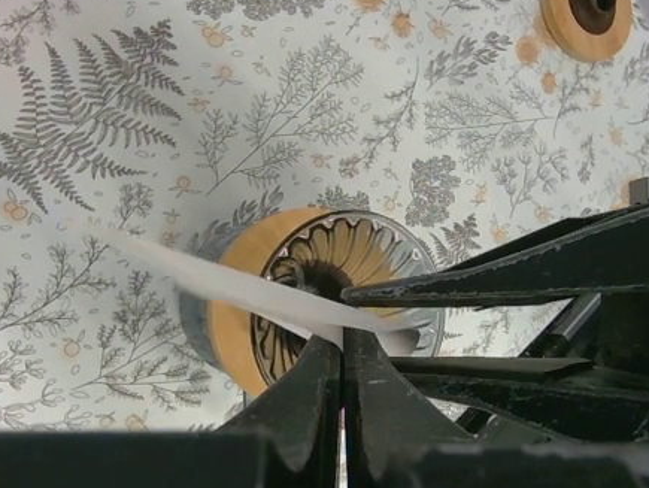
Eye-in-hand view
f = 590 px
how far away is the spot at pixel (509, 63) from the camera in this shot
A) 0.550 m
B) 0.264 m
A
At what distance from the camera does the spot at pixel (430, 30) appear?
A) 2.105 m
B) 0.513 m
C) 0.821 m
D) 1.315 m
B
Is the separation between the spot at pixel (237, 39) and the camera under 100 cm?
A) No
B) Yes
B
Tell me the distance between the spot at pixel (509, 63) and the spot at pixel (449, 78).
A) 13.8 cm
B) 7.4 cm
B
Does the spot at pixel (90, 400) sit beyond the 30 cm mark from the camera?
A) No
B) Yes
B
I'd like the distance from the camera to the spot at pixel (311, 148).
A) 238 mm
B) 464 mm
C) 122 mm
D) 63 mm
B
